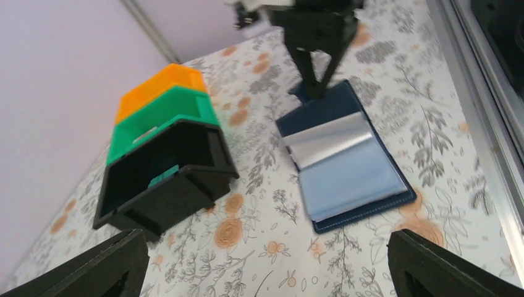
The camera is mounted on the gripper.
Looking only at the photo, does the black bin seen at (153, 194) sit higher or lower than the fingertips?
higher
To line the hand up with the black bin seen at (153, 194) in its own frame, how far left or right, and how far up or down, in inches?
left by 5.3 in, then down by 4.5 in
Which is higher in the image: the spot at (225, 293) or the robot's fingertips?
the robot's fingertips
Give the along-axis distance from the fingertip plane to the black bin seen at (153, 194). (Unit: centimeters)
approximately 19.2 cm
